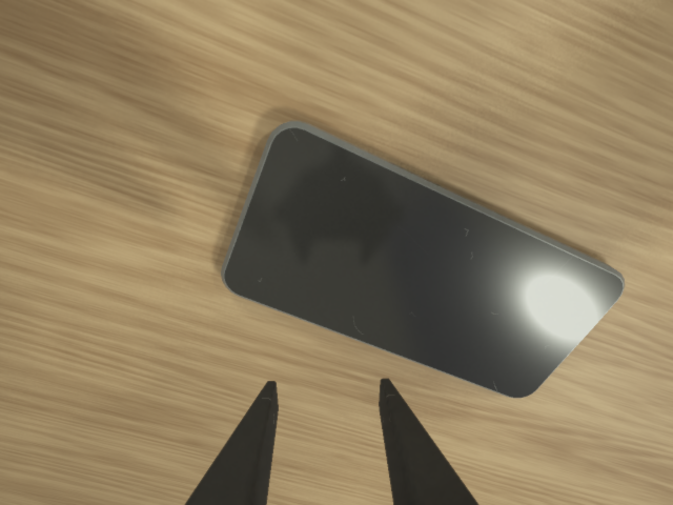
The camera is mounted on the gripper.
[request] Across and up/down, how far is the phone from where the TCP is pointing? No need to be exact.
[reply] The sideways and vertical offset from the gripper's axis to the phone is 3 centimetres right and 2 centimetres up.
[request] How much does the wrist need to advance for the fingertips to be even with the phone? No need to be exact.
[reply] In the gripper's forward direction, the gap from the tips to the phone measures 5 centimetres.
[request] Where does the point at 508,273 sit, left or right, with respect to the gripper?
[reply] In the photo, the point at 508,273 is found to the right of the gripper.
